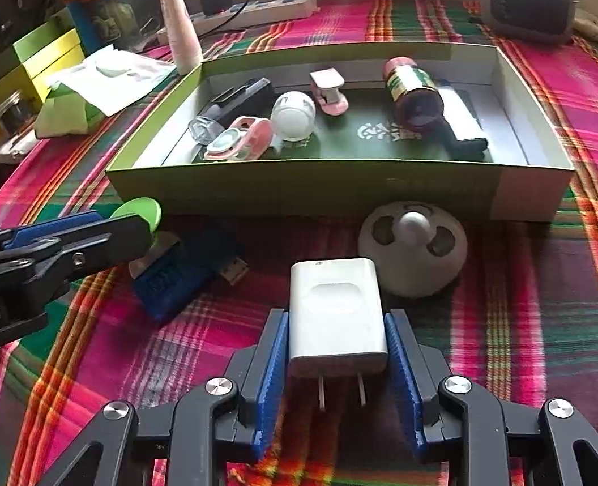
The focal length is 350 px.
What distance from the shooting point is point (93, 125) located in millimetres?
305

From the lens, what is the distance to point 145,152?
20.8 cm

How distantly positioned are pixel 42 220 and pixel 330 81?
25.0 centimetres

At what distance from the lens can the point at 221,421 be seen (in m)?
0.074

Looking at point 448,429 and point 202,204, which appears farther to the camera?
point 202,204

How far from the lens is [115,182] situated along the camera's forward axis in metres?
0.179

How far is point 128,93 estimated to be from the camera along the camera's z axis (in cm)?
31.5

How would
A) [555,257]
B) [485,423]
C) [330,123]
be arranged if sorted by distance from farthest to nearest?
[330,123]
[555,257]
[485,423]

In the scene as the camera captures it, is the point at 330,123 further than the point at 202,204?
Yes

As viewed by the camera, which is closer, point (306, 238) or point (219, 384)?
point (219, 384)

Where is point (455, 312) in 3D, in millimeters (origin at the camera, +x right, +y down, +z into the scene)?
(62, 28, 128)

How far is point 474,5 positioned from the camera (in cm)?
39.5

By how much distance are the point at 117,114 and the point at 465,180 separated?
344 mm

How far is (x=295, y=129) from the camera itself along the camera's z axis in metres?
0.203

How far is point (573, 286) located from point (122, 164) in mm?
247

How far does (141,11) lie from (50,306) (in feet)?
2.088

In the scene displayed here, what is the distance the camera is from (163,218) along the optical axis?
0.195 meters

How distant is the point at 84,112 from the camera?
0.943 feet

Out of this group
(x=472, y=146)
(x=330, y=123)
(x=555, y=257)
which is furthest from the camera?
(x=330, y=123)

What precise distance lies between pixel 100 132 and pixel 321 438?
13.33 inches

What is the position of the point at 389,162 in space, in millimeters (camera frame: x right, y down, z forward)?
(37, -33, 135)

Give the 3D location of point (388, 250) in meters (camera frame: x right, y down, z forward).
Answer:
(0.035, 0.003, 0.134)

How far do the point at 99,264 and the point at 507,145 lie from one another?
22.2cm
